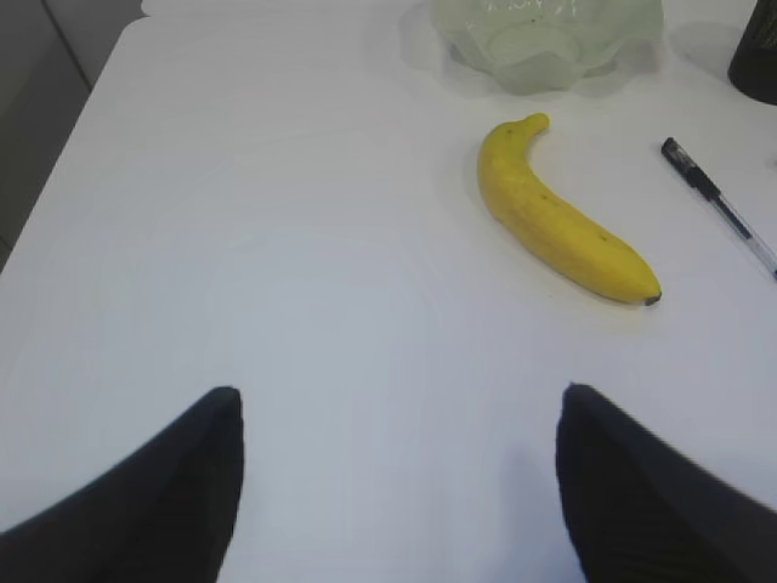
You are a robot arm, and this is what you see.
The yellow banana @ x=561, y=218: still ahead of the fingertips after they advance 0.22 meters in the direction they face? Yes.
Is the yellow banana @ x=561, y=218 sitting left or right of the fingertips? right
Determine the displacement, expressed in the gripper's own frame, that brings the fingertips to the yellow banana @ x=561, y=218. 0.114 meters to the right, 0.037 meters down, 0.297 meters forward.
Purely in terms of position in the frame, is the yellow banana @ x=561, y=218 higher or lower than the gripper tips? Higher.
